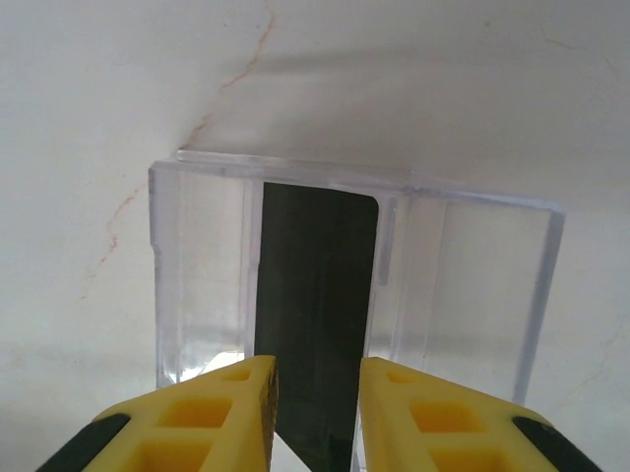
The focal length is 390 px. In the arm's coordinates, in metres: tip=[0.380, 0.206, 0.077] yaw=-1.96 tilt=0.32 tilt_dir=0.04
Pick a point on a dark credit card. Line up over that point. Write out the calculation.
Dark credit card: pixel (315, 285)
Where the gripper would land: (326, 342)
Gap right in the picture ≈ -0.003 m
Gap up in the picture ≈ 0.015 m
Picture right, in the arm's axes = (cos(yaw), sin(yaw)) = (cos(-1.96), sin(-1.96)) = (-0.379, -0.925)
Picture up, in the arm's axes = (-sin(yaw), cos(yaw)) = (0.925, -0.379)
Move = gap right × picture right + gap up × picture up = -0.003 × (-0.379, -0.925) + 0.015 × (0.925, -0.379) = (0.015, -0.003) m
Target = tip + move = (0.380, 0.206) + (0.015, -0.003) = (0.395, 0.203) m
Distance to move = √(0.015² + (-0.003)²) = 0.015 m
Lined up already (within 0.02 m)? 0.015 < 0.02, so yes
